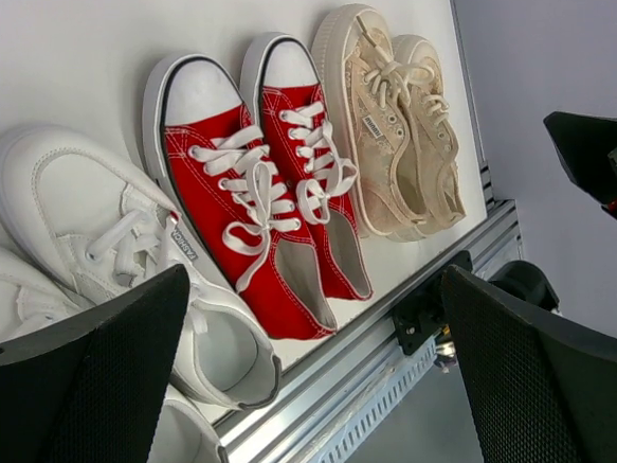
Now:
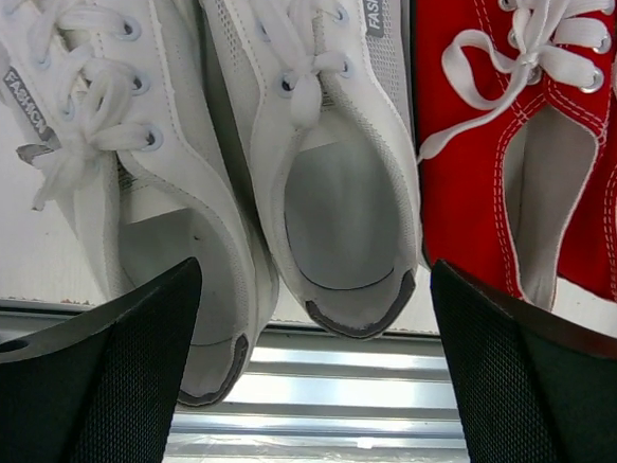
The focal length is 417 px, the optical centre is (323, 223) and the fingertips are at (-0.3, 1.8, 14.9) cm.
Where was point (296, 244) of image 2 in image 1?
[209, 376]
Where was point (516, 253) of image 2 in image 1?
[308, 308]
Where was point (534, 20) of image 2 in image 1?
[259, 210]
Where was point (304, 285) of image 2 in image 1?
[229, 397]
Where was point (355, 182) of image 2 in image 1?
[215, 325]
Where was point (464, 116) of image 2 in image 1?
[249, 261]
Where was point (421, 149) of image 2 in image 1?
[237, 287]
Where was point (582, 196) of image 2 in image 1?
[319, 268]
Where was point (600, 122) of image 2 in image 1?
[309, 238]
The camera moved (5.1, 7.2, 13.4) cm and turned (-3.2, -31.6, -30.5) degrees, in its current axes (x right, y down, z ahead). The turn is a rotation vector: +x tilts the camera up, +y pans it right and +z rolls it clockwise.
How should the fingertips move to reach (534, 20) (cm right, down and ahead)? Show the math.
In image 1: (259, 210)
Lens distortion: small
Without the rotation = (259, 210) rotated by (3.2, 31.6, 30.5) degrees = (512, 217)
Parallax in y = 217 - 20 = 197 px
Pixels from centre = 217 - 223 = -6 px
Depth = (focal length * move down - pixels from centre * move ahead) / parallax = (417 * 7.2 - (-6) * 13.4) / 197 = (3002.4 - (-80.4)) / 197 = 3082.8 / 197 = 15.6 cm
Right of the camera ~ 8.0 cm
Down from the camera ~ -7.7 cm
Offset = (right, down, depth) - fingertips = (8.0, -7.7, 15.6) - (-0.3, 1.8, 14.9) = (8.3, -9.5, 0.7) cm
Would the fingertips close on that exact spot? no
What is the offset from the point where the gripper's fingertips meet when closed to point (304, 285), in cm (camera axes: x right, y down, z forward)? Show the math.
In image 1: (229, 397)
Lens distortion: small
Without the rotation = (229, 397) rotated by (3.2, 31.6, 30.5) degrees = (385, 358)
Parallax in x = 385 - 304 = 81 px
Pixels from centre = 385 - 323 = 62 px
Depth = (focal length * move right - pixels from centre * move ahead) / parallax = (417 * 5.1 - 62 * 13.4) / 81 = (2126.7 - 830.8) / 81 = 1295.9 / 81 = 16.0 cm
Right of the camera = (x - centre x) * depth / focal length = (304 - 323) * 16.0 / 417 = -0.7 cm
Down from the camera = (y - centre y) * depth / focal length = (285 - 223) * 16.0 / 417 = 2.4 cm
Offset = (right, down, depth) - fingertips = (-0.7, 2.4, 16.0) - (-0.3, 1.8, 14.9) = (-0.4, 0.6, 1.1) cm
Would the fingertips close on that exact spot? maybe
